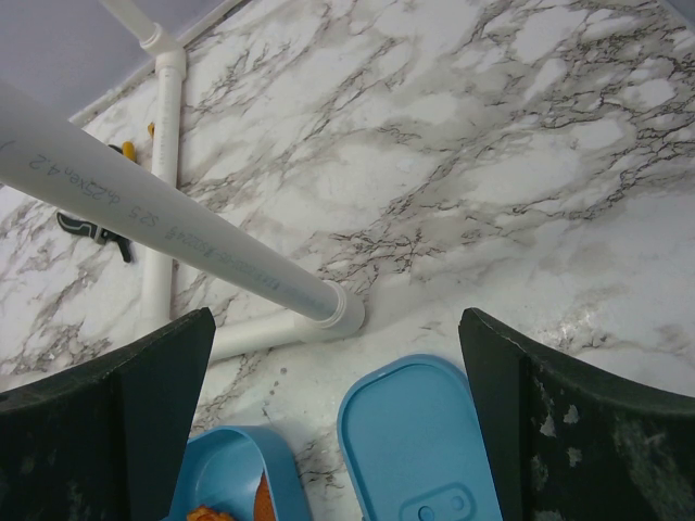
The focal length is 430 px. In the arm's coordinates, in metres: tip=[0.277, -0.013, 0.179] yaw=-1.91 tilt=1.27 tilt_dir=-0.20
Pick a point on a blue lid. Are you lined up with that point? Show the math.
Blue lid: pixel (408, 429)
Going straight down, the gripper lands at: (440, 370)
Gap right in the image ≈ -0.025 m
Gap up in the image ≈ -0.036 m
Image right, in the arm's axes = (cos(yaw), sin(yaw)) = (cos(-1.91), sin(-1.91)) = (-0.333, -0.943)
Image up, in the arm's axes = (-sin(yaw), cos(yaw)) = (0.943, -0.333)
Move = gap right * image right + gap up * image up = -0.025 * (-0.333, -0.943) + (-0.036) * (0.943, -0.333) = (-0.026, 0.036) m
New position = tip + move = (0.277, -0.013) + (-0.026, 0.036) = (0.251, 0.023) m
Distance to move = sqrt((-0.026)^2 + 0.036^2) = 0.044 m
Lined up (within 0.02 m)? 0.044 >= 0.02, so no
